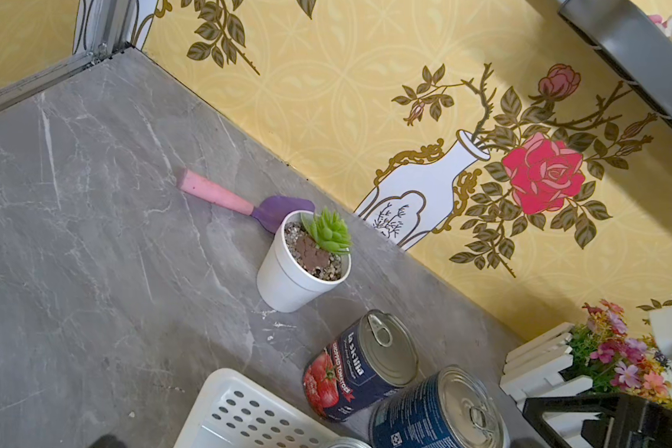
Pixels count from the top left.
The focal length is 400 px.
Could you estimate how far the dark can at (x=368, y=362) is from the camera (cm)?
36.0 centimeters

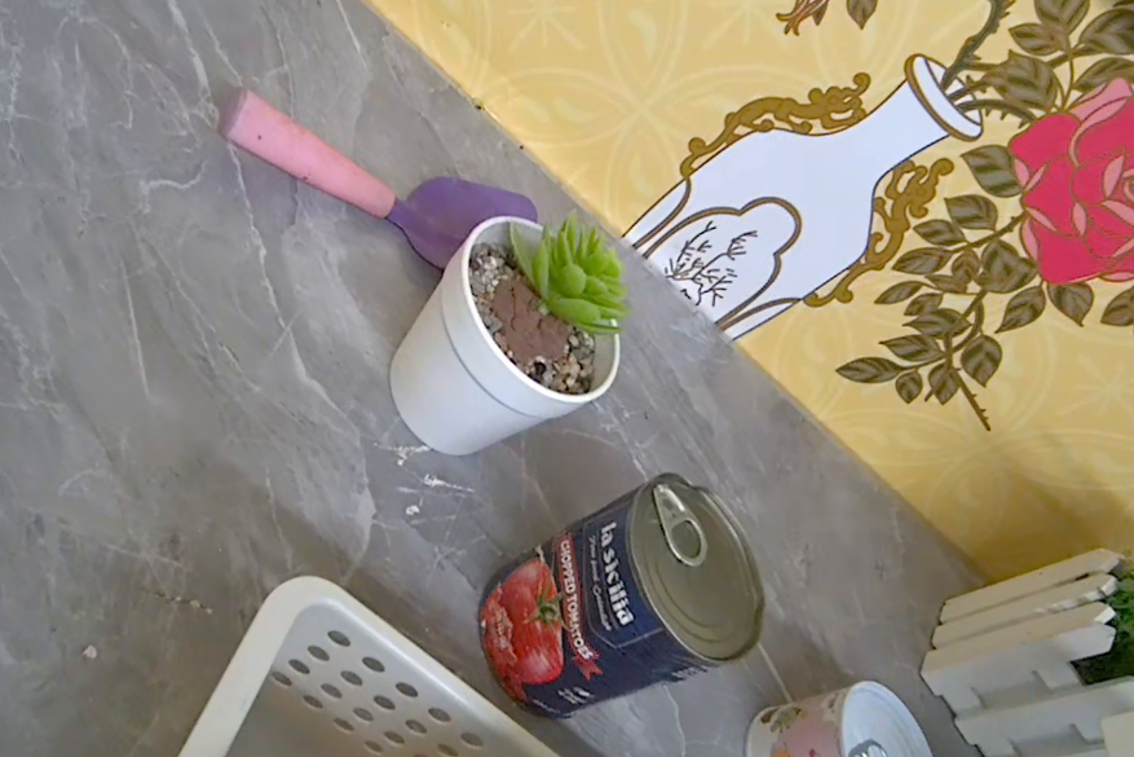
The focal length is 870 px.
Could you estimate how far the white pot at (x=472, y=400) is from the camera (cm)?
39.6 centimeters

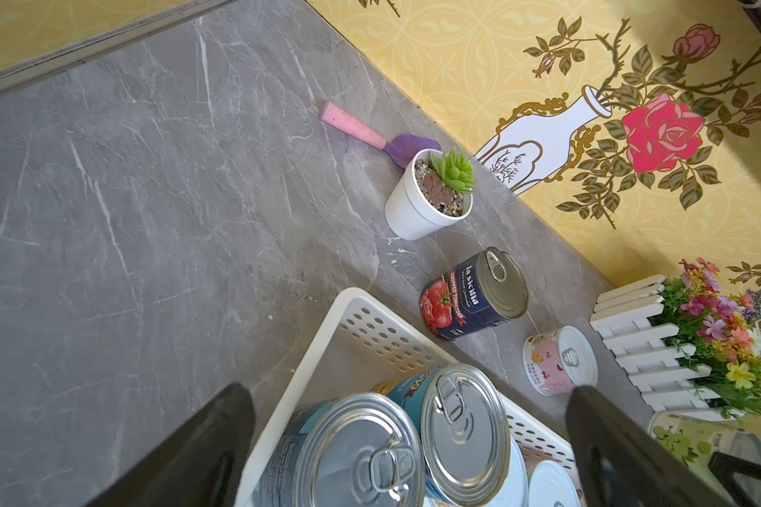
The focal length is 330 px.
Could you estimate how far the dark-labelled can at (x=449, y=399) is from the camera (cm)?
25.3 centimeters

